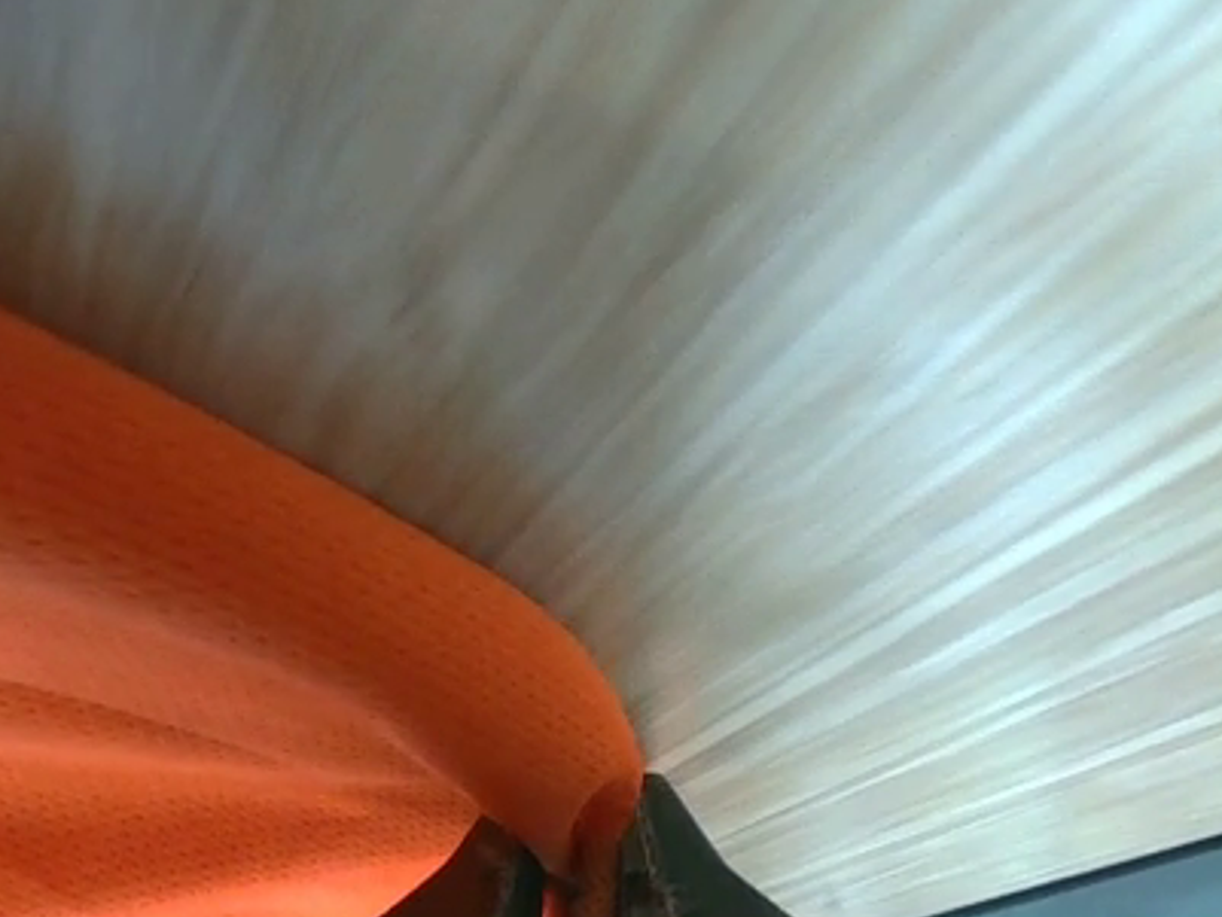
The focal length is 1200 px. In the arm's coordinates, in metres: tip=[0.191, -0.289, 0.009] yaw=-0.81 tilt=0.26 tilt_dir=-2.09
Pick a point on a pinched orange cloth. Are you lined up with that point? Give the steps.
Pinched orange cloth: at (92, 714)
Going straight down, the gripper lands at: (584, 761)
Error right in the image ≈ -0.051 m
Error up in the image ≈ 0.026 m
Image right, in the arm's axes = (cos(yaw), sin(yaw)) = (cos(-0.81), sin(-0.81)) = (0.689, -0.724)
Image up, in the arm's axes = (-sin(yaw), cos(yaw)) = (0.724, 0.689)
Move = error right × image right + error up × image up = -0.051 × (0.689, -0.724) + 0.026 × (0.724, 0.689) = (-0.016, 0.055) m
New position = tip + move = (0.191, -0.289) + (-0.016, 0.055) = (0.175, -0.234) m
Distance to move = √((-0.016)² + 0.055²) = 0.057 m
Lined up (within 0.02 m)? 0.057 ≥ 0.02, so no
